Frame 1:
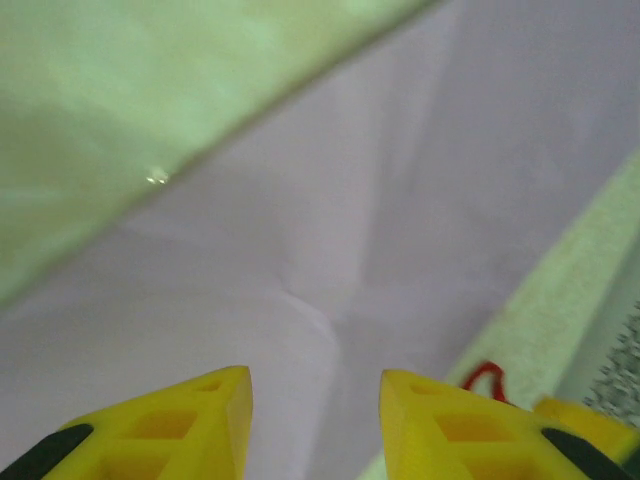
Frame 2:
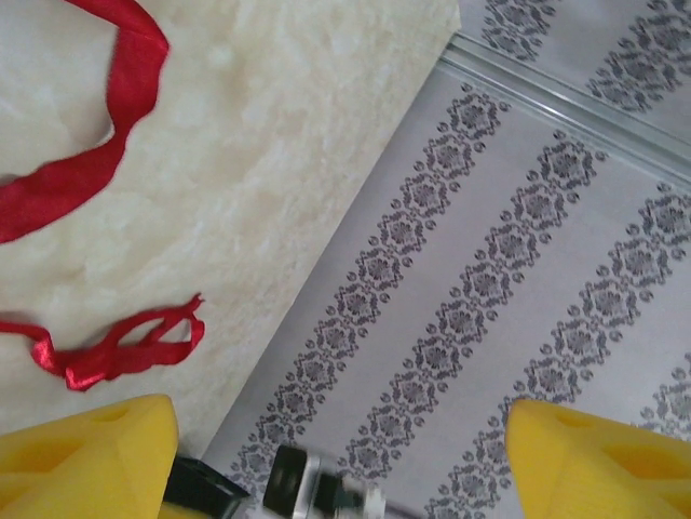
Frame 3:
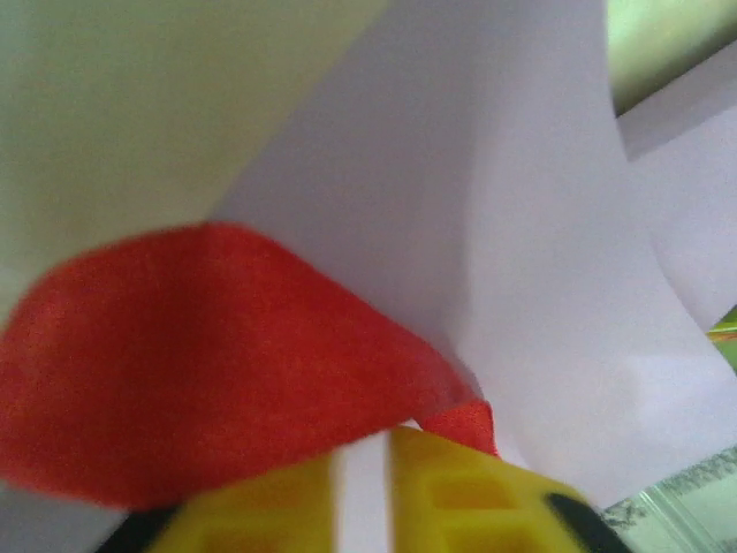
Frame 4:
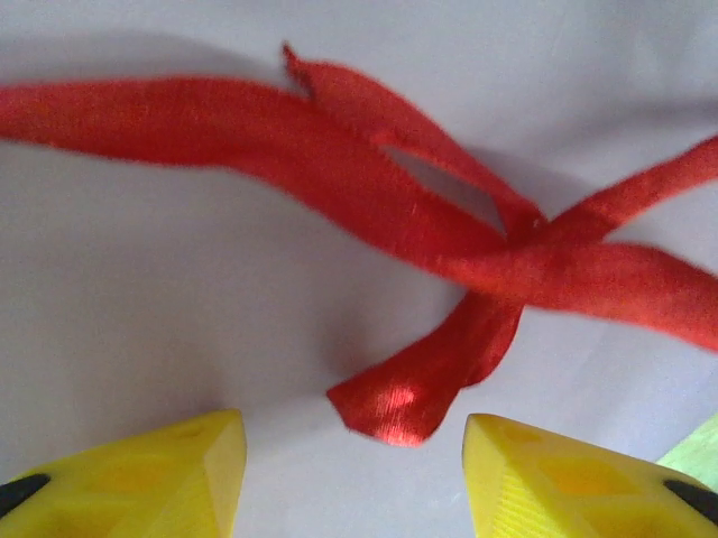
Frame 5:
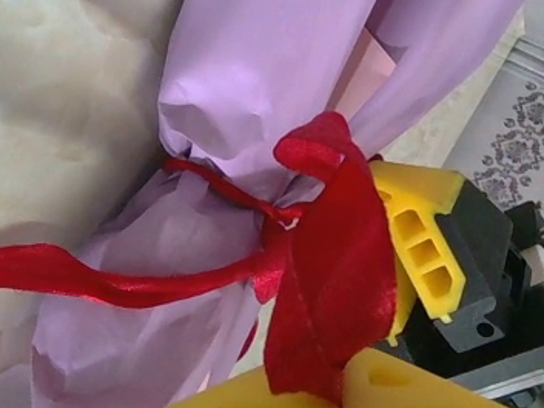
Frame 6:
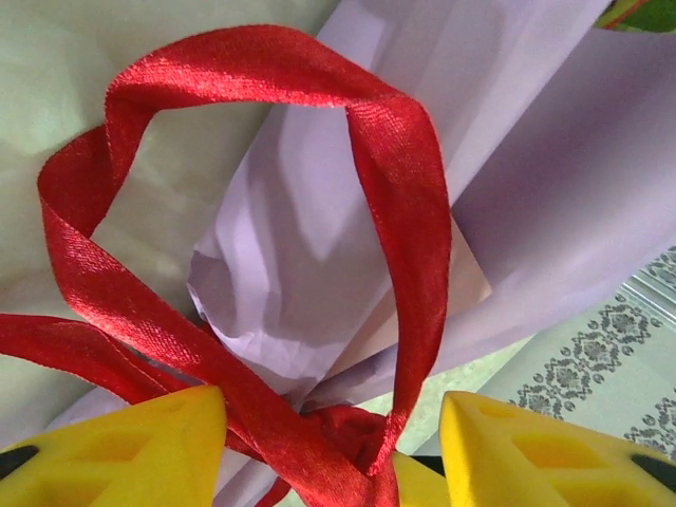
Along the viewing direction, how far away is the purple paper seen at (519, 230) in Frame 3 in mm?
Maybe 98mm.
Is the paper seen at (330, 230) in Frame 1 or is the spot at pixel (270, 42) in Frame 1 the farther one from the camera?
The paper seen at (330, 230) in Frame 1 is deeper.
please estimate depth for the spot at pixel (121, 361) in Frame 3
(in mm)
Somewhere near 66mm.
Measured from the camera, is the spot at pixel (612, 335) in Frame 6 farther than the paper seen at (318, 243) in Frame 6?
Yes
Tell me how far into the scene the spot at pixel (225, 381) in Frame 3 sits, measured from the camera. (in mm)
69mm, roughly.
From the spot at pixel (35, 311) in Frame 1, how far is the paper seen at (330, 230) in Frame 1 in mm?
Estimated: 116mm.
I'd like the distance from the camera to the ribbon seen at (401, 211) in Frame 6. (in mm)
Roughly 81mm from the viewpoint.
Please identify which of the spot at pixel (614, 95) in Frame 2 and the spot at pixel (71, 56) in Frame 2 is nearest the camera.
Should be the spot at pixel (71, 56) in Frame 2.
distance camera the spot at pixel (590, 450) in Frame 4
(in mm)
73mm.
